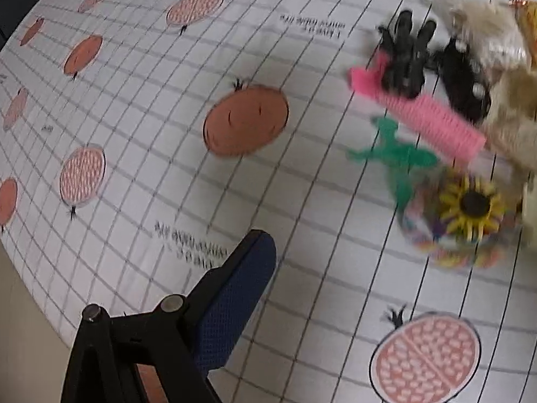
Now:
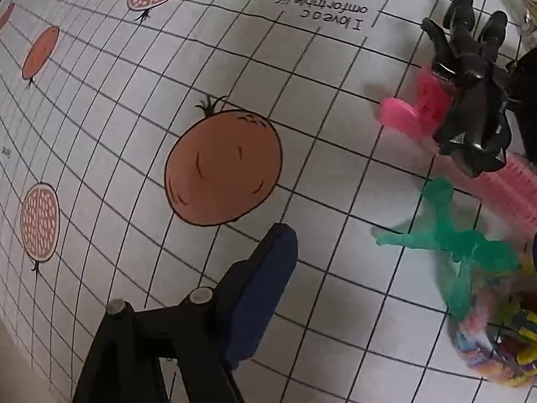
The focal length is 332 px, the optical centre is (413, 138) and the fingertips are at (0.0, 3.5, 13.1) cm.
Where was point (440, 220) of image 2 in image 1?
[389, 141]
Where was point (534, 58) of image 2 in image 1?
[451, 44]
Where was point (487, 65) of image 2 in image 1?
[414, 46]
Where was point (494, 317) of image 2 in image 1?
[428, 206]
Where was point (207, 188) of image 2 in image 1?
[235, 133]
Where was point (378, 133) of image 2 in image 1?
[351, 97]
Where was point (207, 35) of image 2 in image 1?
[234, 43]
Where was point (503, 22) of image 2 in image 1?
[432, 26]
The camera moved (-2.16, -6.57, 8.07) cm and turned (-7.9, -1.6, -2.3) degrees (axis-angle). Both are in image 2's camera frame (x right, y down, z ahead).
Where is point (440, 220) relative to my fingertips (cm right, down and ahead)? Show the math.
In image 1: (389, 141)
Lens distortion: small
Corrected for the turn = (389, 141) rotated by (7.9, 1.6, 2.3) degrees = (399, 94)
Parallax in y = 94 - 220 = -126 px
Pixels from centre = 94 - 138 = -44 px
Depth = (focal length × move down - pixels from centre × move ahead) / parallax = (332 × (-6.57) - (-44) × 8.07) / (-126) = (-2181.24 - (-355.08)) / (-126) = -1826.16 / (-126) = 14.5 cm
Right of the camera = (x - centre x) × depth / focal length = (440 - 413) × 14.5 / 332 = 1.2 cm
Down from the camera = (y - centre y) × depth / focal length = (220 - 138) × 14.5 / 332 = 3.6 cm
Offset = (right, down, depth) - fingertips = (1.2, 3.6, 14.5) - (0.0, 3.5, 13.1) = (1.2, 0.1, 1.4) cm
Between the fingers? maybe
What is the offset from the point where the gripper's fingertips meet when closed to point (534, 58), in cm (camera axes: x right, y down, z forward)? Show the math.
In image 1: (451, 44)
Lens distortion: too large to triangulate
Depth by eye ≈ 15.4 cm
Right of the camera ≈ 6.1 cm
Down from the camera ≈ -4.0 cm
Offset = (right, down, depth) - fingertips = (6.1, -4.0, 15.4) - (0.0, 3.5, 13.1) = (6.1, -7.5, 2.3) cm
Between the fingers? no
